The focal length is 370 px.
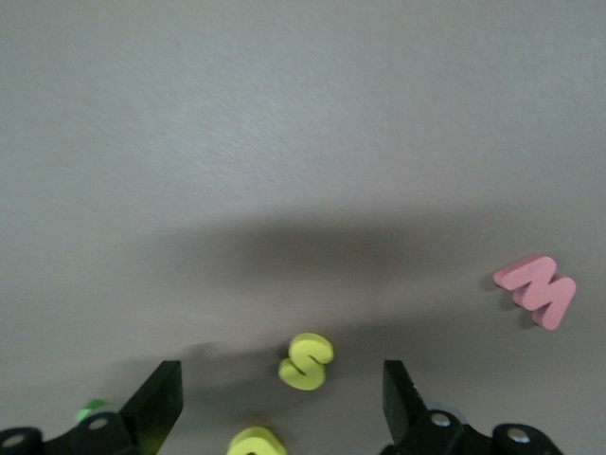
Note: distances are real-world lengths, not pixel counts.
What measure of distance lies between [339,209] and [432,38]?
0.270ft

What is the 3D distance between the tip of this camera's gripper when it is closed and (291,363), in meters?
0.006

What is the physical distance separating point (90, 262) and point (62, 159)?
0.150 ft

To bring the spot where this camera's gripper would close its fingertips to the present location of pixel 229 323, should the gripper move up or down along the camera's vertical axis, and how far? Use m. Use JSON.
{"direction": "up", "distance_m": 0.020}

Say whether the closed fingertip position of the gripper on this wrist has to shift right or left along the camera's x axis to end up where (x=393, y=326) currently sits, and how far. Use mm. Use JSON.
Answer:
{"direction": "right", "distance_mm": 51}

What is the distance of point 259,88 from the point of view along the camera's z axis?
155 mm

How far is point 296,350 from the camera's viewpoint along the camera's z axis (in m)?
0.165

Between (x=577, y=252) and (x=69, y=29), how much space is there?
0.795 feet

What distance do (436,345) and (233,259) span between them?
4.05 inches

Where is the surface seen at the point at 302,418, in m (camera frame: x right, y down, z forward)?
(-0.002, 0.089, 0.175)

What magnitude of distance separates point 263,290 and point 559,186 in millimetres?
141

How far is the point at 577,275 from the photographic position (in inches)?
6.67

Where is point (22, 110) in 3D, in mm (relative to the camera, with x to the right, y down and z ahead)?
(-120, -51, 154)

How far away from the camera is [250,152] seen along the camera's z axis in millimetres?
158

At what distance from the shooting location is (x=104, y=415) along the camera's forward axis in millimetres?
108

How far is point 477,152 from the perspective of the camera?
16.1 centimetres

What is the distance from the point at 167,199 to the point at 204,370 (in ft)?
0.264

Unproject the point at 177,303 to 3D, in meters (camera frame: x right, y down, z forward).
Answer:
(-0.058, 0.033, 0.166)

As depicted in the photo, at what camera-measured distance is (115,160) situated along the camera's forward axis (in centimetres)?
15.7

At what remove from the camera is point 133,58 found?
0.152 metres

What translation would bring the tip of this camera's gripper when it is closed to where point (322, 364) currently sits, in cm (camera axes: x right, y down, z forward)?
(1.8, -0.1, 0.4)

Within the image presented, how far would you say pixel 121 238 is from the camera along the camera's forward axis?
0.530ft
